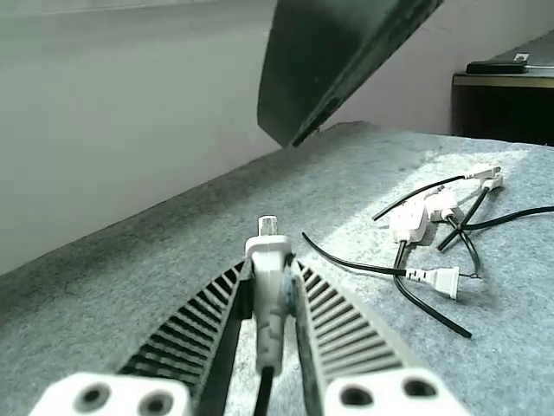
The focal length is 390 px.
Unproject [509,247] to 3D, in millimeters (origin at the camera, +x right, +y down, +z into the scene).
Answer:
(204, 35, 346)

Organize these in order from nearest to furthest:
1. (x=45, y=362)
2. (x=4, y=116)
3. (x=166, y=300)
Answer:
(x=45, y=362), (x=166, y=300), (x=4, y=116)

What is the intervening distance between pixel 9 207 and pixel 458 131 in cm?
110.9

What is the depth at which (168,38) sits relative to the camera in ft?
1.601

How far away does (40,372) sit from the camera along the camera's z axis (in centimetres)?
28.5

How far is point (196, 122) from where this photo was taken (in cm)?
54.2

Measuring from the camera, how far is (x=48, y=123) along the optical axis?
16.36 inches

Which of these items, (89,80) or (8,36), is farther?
(89,80)

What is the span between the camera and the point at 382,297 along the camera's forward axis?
1.010 ft

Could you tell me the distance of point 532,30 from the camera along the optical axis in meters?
1.314

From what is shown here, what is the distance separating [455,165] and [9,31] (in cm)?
52.1

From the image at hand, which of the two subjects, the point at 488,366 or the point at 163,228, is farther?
the point at 163,228

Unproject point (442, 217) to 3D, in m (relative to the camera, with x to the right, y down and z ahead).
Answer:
(0.162, 0.010, 0.385)

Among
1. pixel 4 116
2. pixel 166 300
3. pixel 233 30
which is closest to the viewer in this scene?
pixel 166 300

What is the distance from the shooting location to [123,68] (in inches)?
18.04

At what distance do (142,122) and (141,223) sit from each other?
12.5 cm

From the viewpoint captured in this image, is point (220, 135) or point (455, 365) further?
point (220, 135)

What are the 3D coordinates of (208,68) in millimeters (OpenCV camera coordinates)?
(-95, -191, 535)

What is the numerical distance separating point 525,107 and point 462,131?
180 mm

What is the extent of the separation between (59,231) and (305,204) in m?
0.284

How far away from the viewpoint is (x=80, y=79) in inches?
16.88

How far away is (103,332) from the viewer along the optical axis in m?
0.314

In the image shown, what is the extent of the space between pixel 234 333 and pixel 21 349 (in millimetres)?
286
